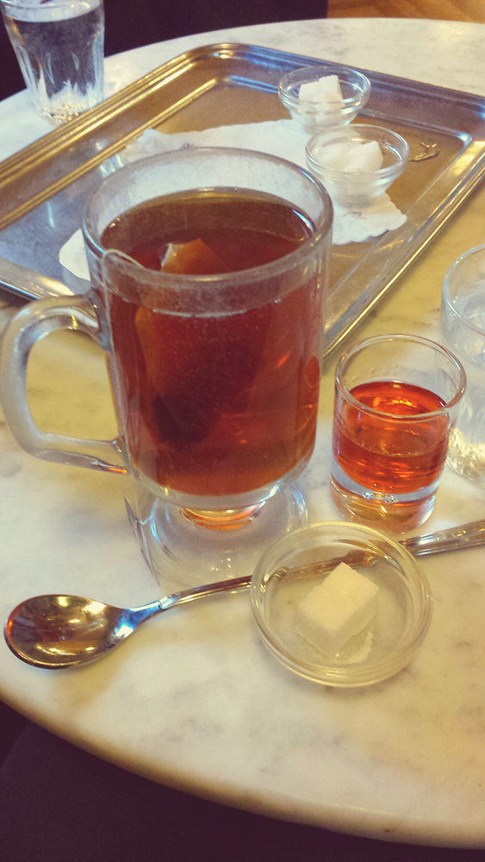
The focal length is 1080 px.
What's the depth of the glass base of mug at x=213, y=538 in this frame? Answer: That's 39.2 cm.
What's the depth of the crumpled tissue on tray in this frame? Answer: That's 61.7 cm.
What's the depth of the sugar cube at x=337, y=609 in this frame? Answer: That's 34.0 cm.
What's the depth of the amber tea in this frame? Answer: That's 32.6 cm.
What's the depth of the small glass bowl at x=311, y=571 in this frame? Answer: That's 36.7 cm.
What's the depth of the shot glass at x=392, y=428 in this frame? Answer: That's 37.7 cm.
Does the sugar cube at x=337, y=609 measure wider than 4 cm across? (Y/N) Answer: N
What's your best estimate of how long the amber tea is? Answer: Around 9.6 cm, longest side.
